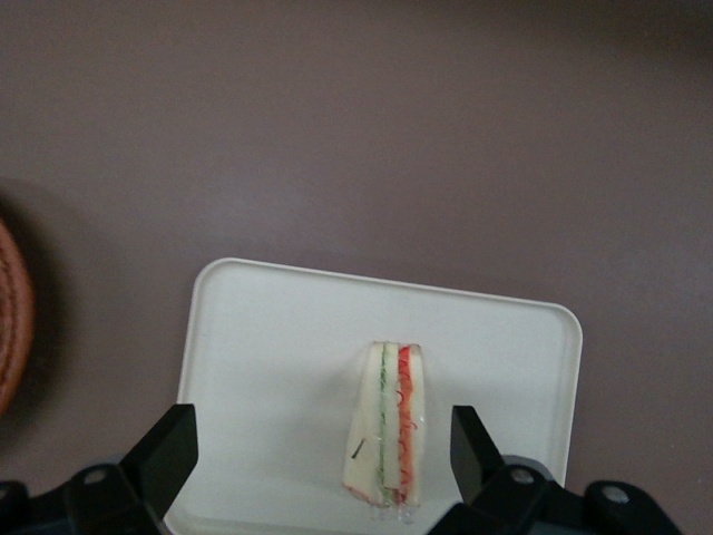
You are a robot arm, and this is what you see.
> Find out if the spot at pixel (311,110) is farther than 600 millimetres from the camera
Nope.
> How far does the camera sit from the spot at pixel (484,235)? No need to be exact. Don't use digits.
Four hundred thirty-three millimetres.
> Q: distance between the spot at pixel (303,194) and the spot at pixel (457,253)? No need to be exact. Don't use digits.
One hundred sixty-three millimetres.
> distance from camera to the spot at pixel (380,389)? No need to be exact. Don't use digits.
Three hundred eighty-one millimetres.
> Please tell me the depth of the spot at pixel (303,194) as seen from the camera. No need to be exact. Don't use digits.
Four hundred twenty-three millimetres.
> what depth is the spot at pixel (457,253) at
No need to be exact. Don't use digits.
Four hundred thirty-one millimetres.
